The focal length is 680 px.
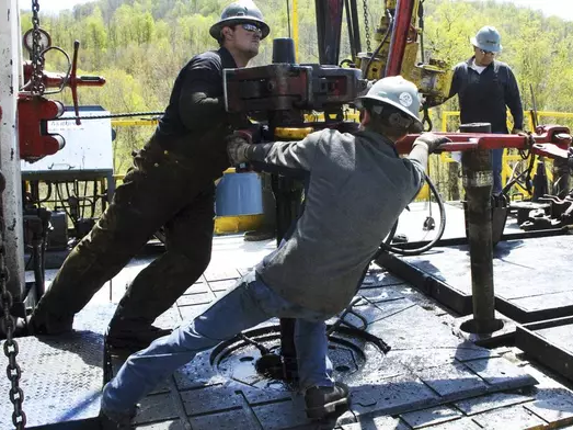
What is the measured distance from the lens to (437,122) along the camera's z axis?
33737 mm

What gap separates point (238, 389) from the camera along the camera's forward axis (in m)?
3.52

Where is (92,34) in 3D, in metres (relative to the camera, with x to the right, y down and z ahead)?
(-16.88, -15.68, 59.40)

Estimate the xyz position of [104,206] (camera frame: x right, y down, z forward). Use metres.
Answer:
(-2.17, -0.10, 8.15)

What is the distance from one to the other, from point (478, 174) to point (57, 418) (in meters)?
2.66

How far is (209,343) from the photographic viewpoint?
10.2ft

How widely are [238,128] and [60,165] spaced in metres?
3.84

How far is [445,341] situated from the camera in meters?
4.15

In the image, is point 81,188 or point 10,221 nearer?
point 10,221

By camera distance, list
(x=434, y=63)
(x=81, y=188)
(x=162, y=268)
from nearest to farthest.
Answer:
(x=162, y=268) → (x=434, y=63) → (x=81, y=188)

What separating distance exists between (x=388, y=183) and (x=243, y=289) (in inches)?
31.9

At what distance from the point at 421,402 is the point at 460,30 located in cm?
3232

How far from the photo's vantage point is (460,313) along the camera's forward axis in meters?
4.86

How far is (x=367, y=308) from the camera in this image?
4779 mm

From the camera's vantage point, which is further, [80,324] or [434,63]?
[434,63]

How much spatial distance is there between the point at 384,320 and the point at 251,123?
5.56 ft

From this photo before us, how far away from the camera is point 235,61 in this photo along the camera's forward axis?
3.97m

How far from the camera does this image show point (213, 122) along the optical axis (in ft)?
11.8

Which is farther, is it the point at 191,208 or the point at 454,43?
the point at 454,43

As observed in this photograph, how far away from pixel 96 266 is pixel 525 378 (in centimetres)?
251

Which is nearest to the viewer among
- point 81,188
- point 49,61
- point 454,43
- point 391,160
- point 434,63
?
point 391,160

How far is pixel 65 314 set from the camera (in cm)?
417

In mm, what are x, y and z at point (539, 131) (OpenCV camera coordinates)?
(1753, -581, 4735)
